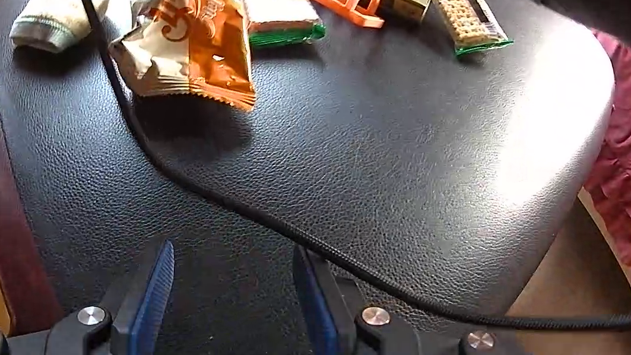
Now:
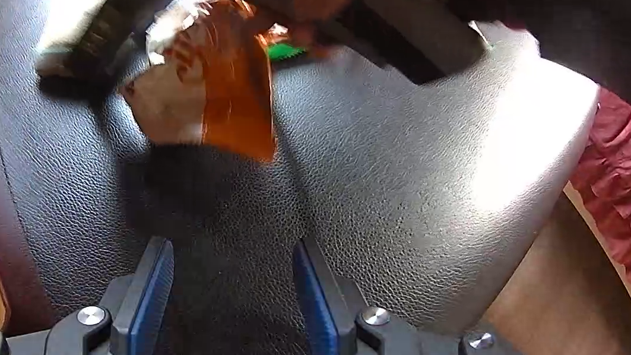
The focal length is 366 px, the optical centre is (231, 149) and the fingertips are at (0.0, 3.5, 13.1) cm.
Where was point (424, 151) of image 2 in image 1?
[445, 150]
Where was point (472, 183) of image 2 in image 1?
[494, 183]
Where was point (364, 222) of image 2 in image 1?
[387, 223]
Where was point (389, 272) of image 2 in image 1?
[413, 275]
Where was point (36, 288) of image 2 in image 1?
[42, 287]
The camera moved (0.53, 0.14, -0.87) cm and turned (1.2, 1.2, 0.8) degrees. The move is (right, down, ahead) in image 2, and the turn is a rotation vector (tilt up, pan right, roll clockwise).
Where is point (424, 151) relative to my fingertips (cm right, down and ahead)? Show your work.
Same point in image 1: (445, 150)
Lens distortion: too large to triangulate
Estimated depth ≈ 20.8 cm
Right of the camera ≈ 12.2 cm
Down from the camera ≈ 0.1 cm
Offset = (right, down, depth) - fingertips = (12.2, 0.1, 20.8) - (0.0, 3.5, 13.1) = (12.2, -3.4, 7.7) cm
Between the fingers? no
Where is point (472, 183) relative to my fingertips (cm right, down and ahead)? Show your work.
Same point in image 1: (494, 183)
Lens distortion: too large to triangulate
Estimated depth ≈ 19.4 cm
Right of the camera ≈ 15.1 cm
Down from the camera ≈ 2.1 cm
Offset = (right, down, depth) - fingertips = (15.1, 2.1, 19.4) - (0.0, 3.5, 13.1) = (15.1, -1.4, 6.3) cm
Between the fingers? no
